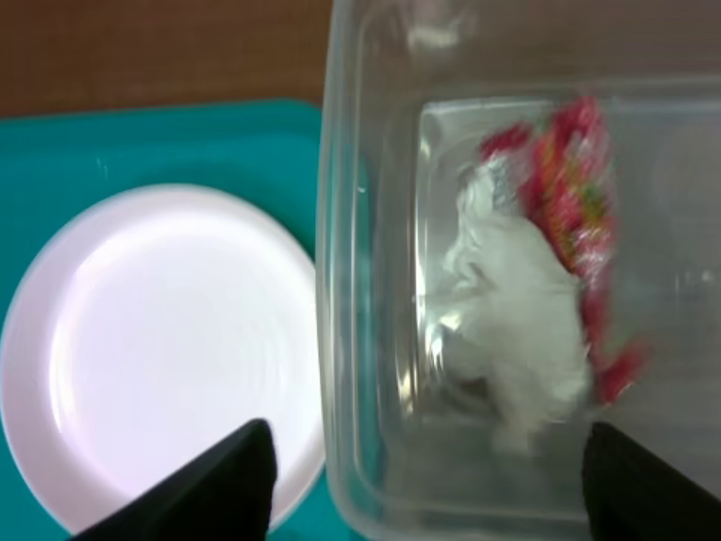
Someone sharing the camera's viewpoint is told to glance toward the white tissue. With 12 o'clock straight ahead, should they glance nearer 9 o'clock or 3 o'clock?
1) 9 o'clock
2) 3 o'clock
2

Moving the white tissue which way, right or left, would make it less off-centre in the picture?
1) left
2) right
1

